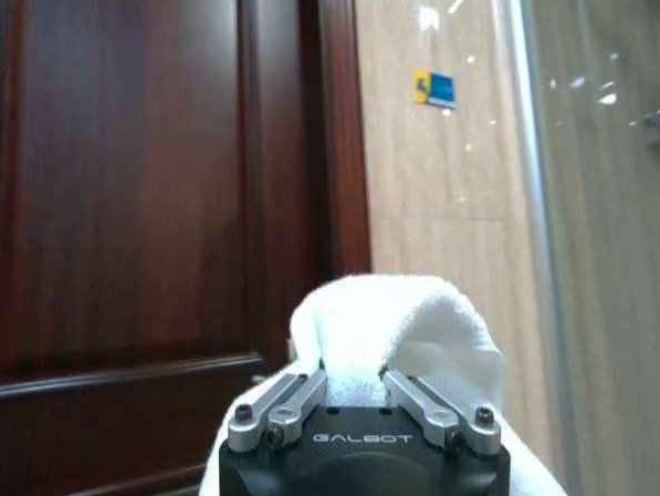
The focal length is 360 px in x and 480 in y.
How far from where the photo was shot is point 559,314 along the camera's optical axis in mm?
867

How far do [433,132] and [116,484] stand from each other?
2.790 feet

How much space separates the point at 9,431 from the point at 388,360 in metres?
0.660

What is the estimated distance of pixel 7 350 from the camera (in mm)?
561

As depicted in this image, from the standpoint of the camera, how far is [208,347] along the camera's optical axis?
0.674 metres

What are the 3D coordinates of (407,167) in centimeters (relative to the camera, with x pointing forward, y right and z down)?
(83.6, 17.8, -14.0)

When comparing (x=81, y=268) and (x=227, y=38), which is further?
(x=227, y=38)

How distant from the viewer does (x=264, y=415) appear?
5.58 inches

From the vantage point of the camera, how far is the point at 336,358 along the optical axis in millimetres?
196

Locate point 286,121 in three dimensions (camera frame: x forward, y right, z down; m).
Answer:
(0.782, -0.096, -0.207)

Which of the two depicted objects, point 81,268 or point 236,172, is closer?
point 81,268

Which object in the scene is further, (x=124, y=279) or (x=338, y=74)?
(x=338, y=74)

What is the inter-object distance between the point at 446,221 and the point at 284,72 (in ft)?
1.483

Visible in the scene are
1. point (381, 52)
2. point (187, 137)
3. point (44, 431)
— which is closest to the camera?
point (44, 431)

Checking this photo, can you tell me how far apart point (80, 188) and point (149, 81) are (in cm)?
19.7

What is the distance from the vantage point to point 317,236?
762mm

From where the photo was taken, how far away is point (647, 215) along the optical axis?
1.126 metres

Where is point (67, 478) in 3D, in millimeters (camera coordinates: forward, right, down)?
(578, -426, 281)

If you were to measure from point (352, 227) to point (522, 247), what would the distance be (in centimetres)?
49.4

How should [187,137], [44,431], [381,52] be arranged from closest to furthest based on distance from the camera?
[44,431] < [187,137] < [381,52]

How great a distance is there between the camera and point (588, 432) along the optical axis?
860 mm

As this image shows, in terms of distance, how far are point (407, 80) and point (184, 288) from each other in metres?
0.626

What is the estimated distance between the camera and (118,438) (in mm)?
610
